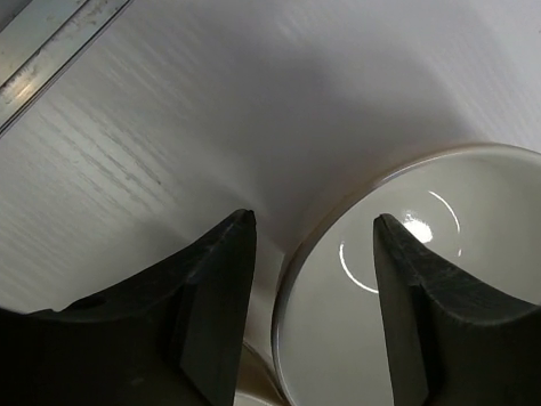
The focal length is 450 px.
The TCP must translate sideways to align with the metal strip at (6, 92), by 0.104 metres left.
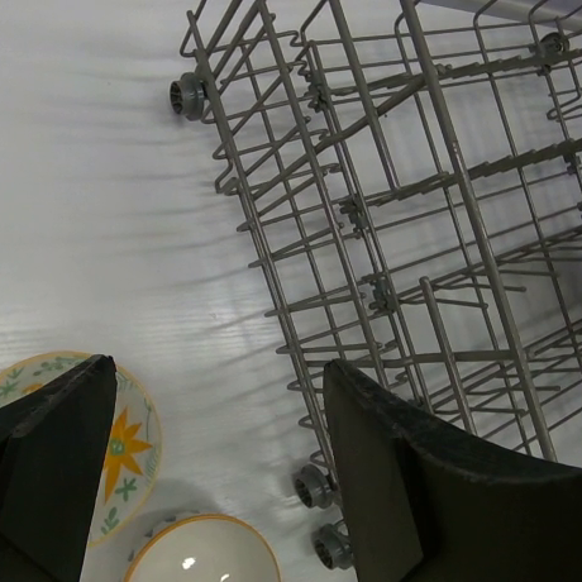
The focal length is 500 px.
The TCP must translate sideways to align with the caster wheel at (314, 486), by 0.064 metres right.
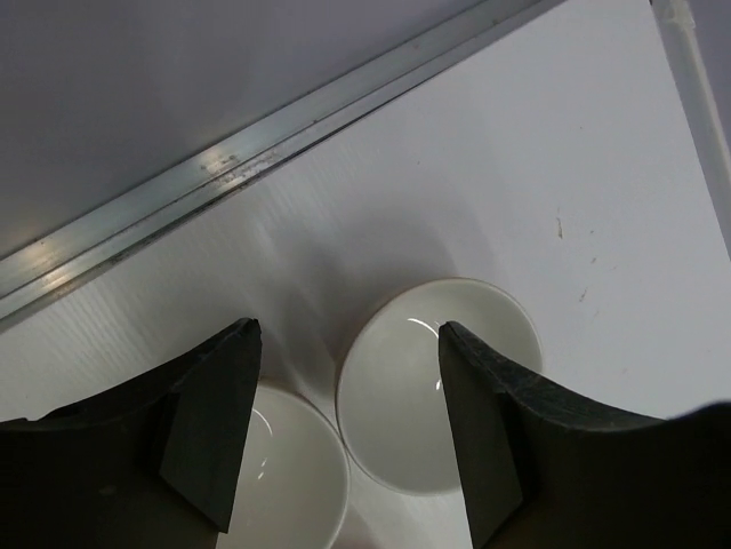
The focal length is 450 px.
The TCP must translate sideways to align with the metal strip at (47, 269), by 0.156 metres left.
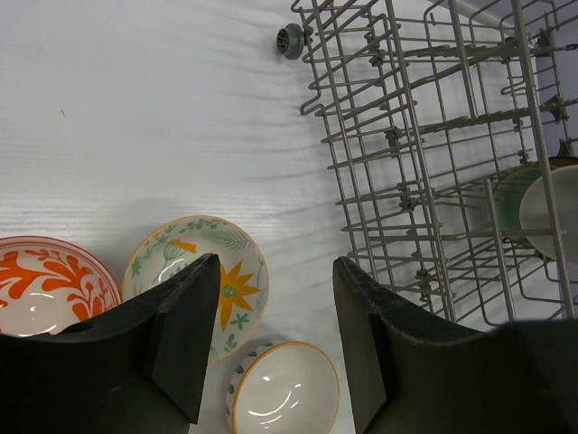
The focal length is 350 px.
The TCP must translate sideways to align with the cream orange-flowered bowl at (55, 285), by 0.173 metres left.
